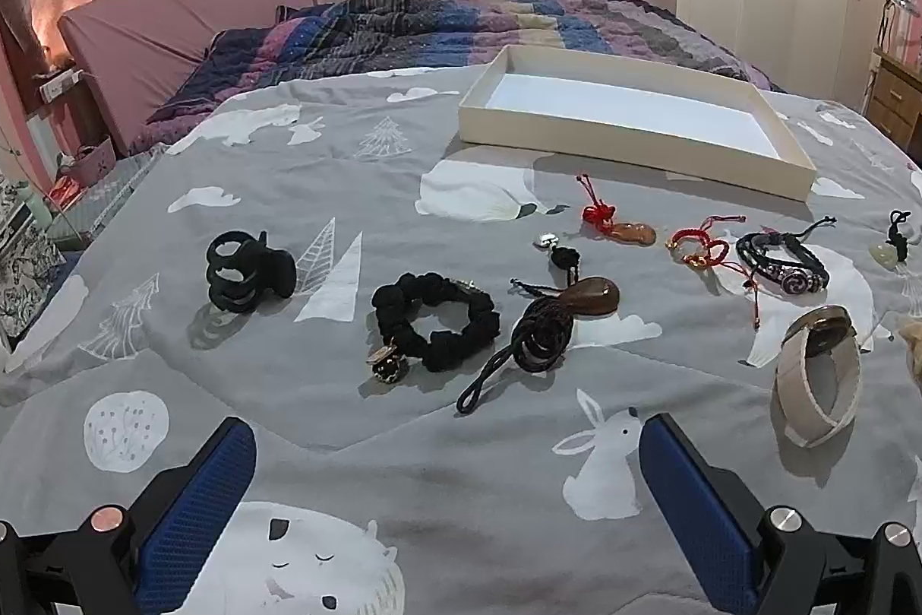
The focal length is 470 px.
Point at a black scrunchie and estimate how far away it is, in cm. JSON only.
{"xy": [396, 304], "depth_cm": 24.5}
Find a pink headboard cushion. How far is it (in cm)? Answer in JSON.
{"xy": [138, 40], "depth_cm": 124.4}
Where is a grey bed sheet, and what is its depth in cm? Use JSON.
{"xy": [488, 592], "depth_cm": 14.9}
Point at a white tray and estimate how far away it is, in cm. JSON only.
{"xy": [543, 98], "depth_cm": 48.0}
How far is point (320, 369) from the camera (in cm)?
23.3
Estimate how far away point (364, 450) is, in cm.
19.8
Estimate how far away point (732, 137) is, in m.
0.411
